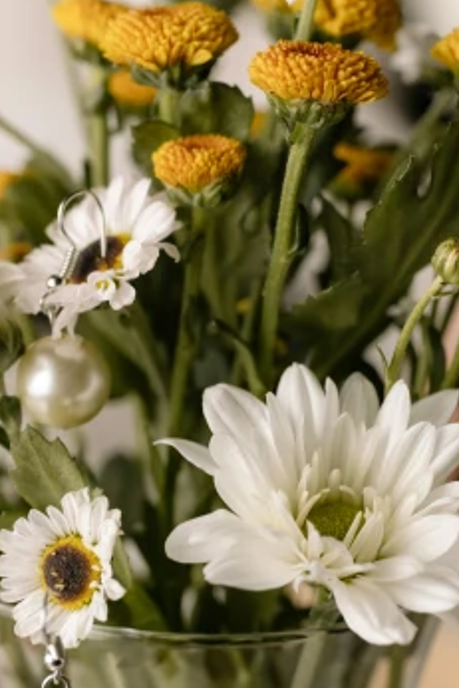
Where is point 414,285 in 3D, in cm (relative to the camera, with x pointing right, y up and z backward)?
(4, 1, -37)

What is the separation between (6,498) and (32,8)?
1087 millimetres

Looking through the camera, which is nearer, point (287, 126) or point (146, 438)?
point (287, 126)

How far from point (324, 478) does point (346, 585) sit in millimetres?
26

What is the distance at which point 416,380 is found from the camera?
0.33m

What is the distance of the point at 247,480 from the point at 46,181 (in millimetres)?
109

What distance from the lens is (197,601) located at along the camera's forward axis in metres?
0.35

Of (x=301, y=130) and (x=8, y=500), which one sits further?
(x=8, y=500)

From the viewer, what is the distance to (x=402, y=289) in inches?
13.5

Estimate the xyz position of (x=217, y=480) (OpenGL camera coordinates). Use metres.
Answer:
(0.00, -0.03, -0.29)

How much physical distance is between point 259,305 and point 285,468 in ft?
0.20

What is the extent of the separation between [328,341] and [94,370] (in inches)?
2.1

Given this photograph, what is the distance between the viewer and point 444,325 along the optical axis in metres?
0.35

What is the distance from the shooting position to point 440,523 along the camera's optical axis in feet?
0.93

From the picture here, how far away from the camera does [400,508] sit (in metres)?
0.29

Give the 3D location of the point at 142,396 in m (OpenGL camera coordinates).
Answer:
(-0.02, -0.01, -0.36)

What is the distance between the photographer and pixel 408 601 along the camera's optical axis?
28cm

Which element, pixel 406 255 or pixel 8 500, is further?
pixel 8 500

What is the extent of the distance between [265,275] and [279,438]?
6cm

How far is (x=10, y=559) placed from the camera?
285 mm

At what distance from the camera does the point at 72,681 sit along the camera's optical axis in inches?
13.9
